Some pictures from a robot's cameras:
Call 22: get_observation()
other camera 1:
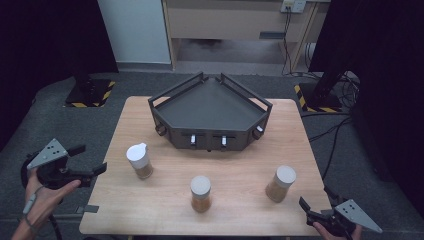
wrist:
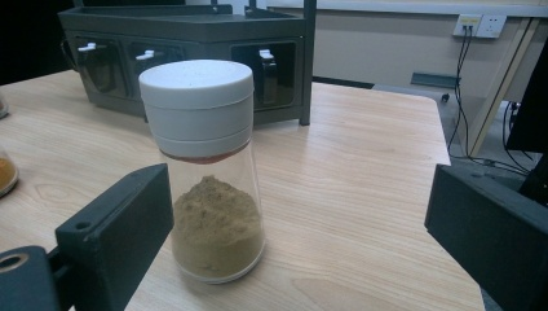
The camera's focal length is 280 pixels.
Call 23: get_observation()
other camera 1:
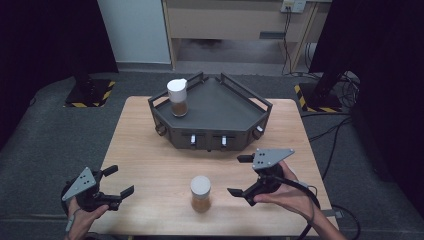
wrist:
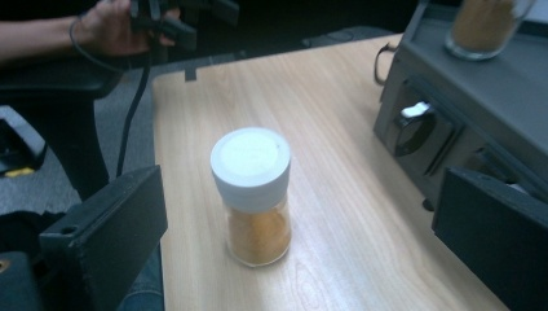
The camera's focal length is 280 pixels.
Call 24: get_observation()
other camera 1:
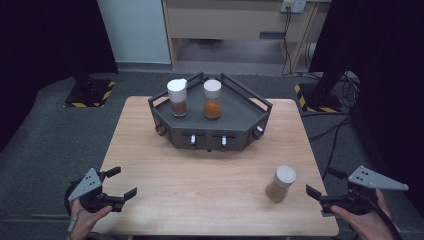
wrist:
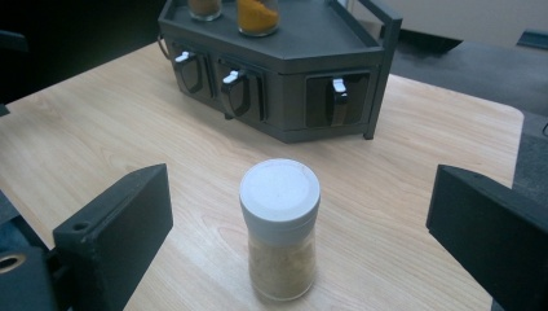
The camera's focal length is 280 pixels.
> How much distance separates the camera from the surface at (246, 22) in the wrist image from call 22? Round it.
32 centimeters.
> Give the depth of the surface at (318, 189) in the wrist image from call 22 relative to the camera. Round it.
It's about 29 centimeters away.
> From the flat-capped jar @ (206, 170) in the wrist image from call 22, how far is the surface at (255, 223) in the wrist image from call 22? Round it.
roughly 5 centimeters
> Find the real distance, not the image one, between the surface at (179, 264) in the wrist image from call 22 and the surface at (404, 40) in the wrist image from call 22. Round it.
~172 centimeters
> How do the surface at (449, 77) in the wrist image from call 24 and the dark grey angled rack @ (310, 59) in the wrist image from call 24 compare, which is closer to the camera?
The dark grey angled rack @ (310, 59) in the wrist image from call 24, it seems.
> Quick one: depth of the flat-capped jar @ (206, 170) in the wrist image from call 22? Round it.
About 15 centimeters.
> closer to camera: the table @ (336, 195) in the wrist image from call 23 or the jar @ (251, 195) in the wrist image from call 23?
The closer one is the jar.
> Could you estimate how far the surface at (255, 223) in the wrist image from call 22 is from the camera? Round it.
Approximately 18 centimeters.
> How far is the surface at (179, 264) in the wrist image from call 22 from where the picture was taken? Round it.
That's 19 centimeters.
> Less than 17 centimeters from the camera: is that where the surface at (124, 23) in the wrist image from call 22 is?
Nope
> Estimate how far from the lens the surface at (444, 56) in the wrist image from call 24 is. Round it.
About 208 centimeters from the camera.
